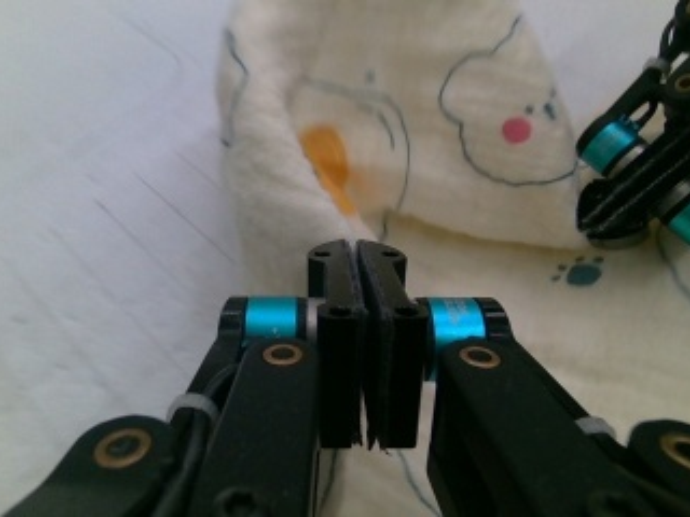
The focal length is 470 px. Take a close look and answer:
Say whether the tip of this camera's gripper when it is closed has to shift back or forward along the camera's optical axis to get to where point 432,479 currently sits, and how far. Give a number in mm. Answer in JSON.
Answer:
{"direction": "back", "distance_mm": 37}

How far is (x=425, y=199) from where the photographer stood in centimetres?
17.2

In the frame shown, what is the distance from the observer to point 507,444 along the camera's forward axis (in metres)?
0.055

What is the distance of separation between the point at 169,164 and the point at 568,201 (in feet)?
0.513

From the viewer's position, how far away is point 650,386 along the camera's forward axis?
0.162 metres

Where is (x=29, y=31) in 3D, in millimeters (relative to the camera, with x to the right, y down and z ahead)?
(-172, -124, 239)

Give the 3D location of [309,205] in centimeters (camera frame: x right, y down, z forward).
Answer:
(-0.9, -1.3, 11.6)

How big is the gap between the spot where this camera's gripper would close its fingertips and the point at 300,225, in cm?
1.9

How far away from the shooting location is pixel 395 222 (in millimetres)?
177

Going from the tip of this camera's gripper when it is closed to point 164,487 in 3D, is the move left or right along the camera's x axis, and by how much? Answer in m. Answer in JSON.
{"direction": "left", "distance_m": 0.020}

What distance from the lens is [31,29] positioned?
24.1 cm

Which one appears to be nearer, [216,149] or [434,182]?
[434,182]

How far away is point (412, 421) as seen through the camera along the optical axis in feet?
0.261

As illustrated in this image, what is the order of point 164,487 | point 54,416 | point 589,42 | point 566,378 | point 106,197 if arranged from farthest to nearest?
1. point 589,42
2. point 106,197
3. point 566,378
4. point 54,416
5. point 164,487

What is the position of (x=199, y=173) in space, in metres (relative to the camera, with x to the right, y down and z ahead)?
(-0.062, -0.036, 0.195)

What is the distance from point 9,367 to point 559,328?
0.187 metres

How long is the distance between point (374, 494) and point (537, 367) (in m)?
0.083

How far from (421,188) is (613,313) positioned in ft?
0.271

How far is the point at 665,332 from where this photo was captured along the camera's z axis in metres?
0.174

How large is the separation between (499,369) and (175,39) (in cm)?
24.7

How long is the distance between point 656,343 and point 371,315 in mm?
137

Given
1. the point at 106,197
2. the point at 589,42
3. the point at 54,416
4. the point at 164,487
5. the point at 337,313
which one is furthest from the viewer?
the point at 589,42

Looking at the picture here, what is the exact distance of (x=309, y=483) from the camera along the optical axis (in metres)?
0.049

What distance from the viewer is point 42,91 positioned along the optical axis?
0.705 feet

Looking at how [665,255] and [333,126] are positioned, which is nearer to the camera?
[333,126]

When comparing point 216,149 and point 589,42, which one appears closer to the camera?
point 216,149

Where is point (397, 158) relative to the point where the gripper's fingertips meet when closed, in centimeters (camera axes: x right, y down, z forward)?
(1.9, -4.4, 5.7)
